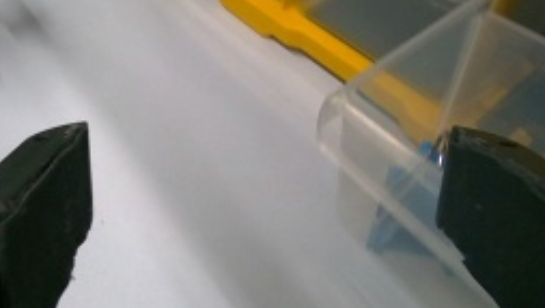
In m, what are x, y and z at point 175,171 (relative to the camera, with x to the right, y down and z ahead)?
(-0.053, 0.009, 0.253)

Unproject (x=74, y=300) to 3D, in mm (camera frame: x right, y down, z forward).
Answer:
(-92, 68, 213)

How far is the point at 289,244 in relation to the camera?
229 mm

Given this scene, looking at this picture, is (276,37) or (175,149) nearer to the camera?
(175,149)

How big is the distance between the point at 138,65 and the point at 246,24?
0.264 ft

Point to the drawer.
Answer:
(406, 123)

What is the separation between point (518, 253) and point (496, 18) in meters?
0.112

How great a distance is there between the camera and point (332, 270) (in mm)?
222

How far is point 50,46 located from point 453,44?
26.9 centimetres

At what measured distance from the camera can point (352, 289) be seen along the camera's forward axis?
0.712ft

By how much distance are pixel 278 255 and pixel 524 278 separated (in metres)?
0.152

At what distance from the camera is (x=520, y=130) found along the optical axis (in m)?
0.194

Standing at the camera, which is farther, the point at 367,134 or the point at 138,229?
the point at 138,229

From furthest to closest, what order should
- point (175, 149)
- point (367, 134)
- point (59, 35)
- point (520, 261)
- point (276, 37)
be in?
point (59, 35)
point (276, 37)
point (175, 149)
point (367, 134)
point (520, 261)

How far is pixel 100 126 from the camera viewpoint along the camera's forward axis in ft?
0.896

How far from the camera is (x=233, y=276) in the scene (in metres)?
0.220

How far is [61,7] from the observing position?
13.48 inches

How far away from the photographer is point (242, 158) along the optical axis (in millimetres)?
258
